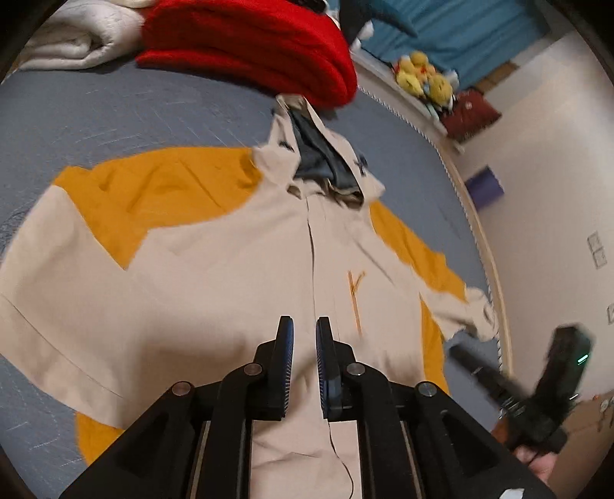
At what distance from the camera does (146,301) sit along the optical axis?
0.634 feet

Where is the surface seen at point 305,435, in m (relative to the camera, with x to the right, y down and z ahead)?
(-0.001, 0.215, 0.231)

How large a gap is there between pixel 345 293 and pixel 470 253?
0.718 meters

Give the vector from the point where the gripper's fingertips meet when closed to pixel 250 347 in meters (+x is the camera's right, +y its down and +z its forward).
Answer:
(-0.062, 0.062, 0.114)

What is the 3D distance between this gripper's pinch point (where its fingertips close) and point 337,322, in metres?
0.197

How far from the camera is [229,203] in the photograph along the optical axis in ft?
0.961

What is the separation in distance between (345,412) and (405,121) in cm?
129.2

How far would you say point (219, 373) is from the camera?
0.213 meters

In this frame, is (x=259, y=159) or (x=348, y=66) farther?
(x=348, y=66)

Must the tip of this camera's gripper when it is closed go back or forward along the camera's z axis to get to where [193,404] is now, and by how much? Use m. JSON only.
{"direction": "back", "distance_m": 0.071}

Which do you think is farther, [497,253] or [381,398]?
[497,253]

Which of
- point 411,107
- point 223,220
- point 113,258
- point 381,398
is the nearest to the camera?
point 381,398

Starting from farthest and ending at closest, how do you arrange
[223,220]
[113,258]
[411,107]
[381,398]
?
[411,107], [223,220], [113,258], [381,398]

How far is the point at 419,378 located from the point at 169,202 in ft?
1.638

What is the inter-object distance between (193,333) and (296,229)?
19.7 centimetres

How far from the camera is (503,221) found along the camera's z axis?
1005 millimetres

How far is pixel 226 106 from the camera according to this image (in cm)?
39.7

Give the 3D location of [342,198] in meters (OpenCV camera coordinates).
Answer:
(0.063, -0.108, 0.397)

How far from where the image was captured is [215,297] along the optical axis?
0.243 m

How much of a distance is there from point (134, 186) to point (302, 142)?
32.7 cm

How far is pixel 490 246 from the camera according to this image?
3.529ft

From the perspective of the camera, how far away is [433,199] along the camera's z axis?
2.389ft

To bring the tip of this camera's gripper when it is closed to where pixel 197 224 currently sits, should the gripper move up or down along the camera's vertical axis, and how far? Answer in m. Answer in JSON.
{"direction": "up", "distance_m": 0.078}

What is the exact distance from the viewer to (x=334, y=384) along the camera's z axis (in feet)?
0.239

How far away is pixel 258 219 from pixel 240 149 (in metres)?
0.143

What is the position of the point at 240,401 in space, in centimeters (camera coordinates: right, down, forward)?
(-2.0, 4.3, 6.1)
